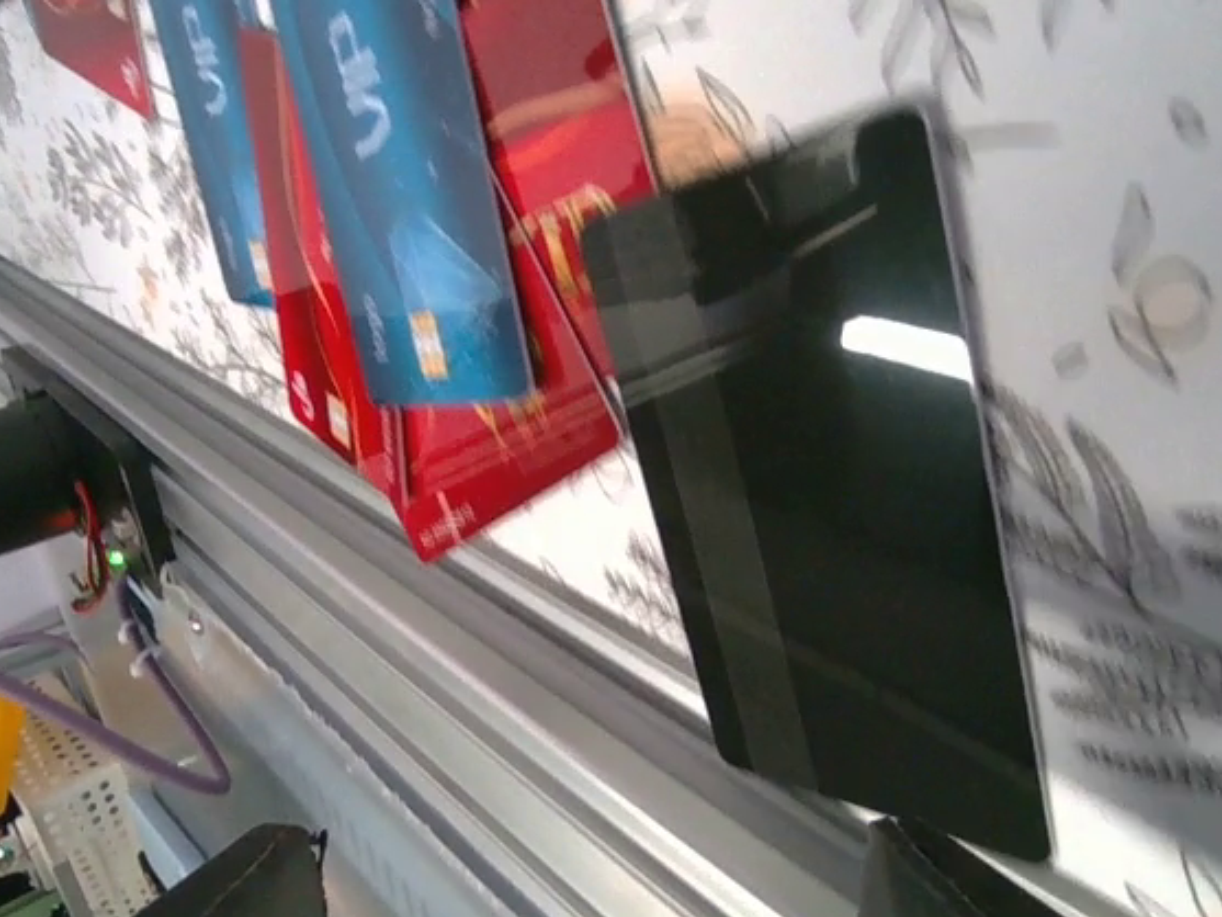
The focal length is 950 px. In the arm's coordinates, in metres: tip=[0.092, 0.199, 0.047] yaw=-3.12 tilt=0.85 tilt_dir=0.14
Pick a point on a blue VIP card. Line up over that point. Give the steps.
Blue VIP card: pixel (376, 55)
Where the gripper would land: (861, 684)
Gap right in the picture: about -0.097 m
Gap up in the picture: about 0.070 m
Picture right, in the arm's axes = (cos(yaw), sin(yaw)) = (cos(-3.12), sin(-3.12)) = (-1.000, -0.022)
Picture up, in the arm's axes = (-sin(yaw), cos(yaw)) = (0.022, -1.000)
Move = gap right * picture right + gap up * picture up = -0.097 * (-1.000, -0.022) + 0.070 * (0.022, -1.000) = (0.099, -0.068) m
New position = tip + move = (0.092, 0.199) + (0.099, -0.068) = (0.191, 0.131) m
Distance to move = sqrt(0.099^2 + (-0.068)^2) = 0.120 m
Lined up before moving (within 0.02 m)? 0.120 >= 0.02, so no
